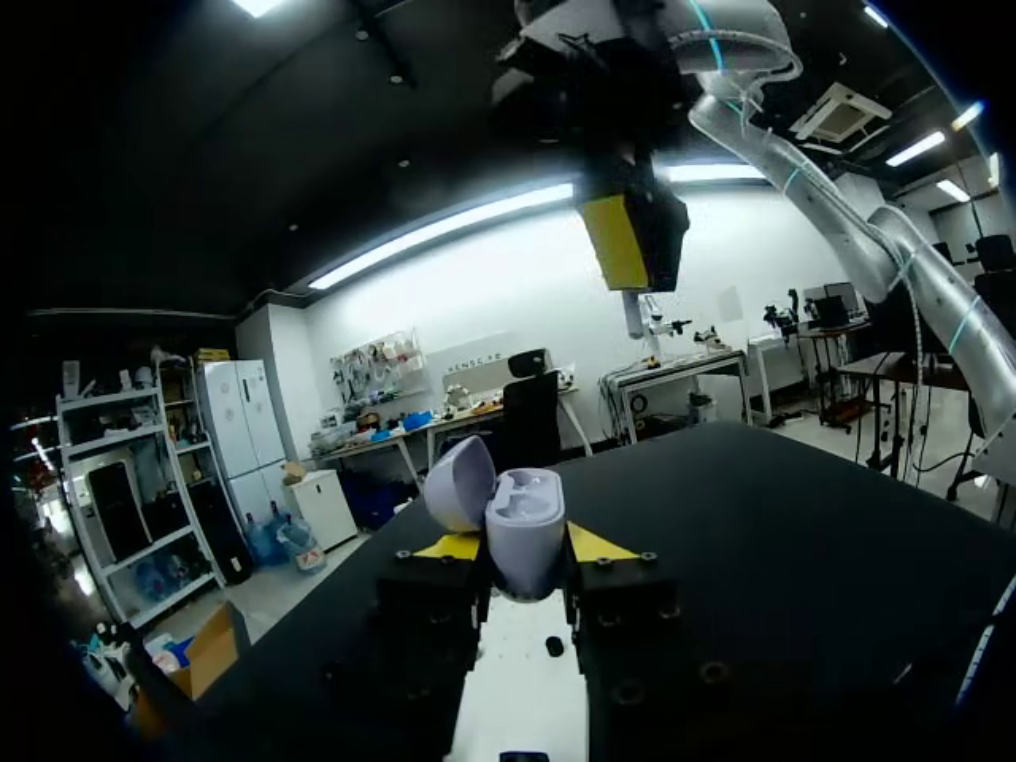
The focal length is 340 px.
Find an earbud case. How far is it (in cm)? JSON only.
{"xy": [518, 510], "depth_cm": 9.7}
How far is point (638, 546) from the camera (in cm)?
29.8
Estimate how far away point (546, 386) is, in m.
2.102
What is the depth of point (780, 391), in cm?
290.7
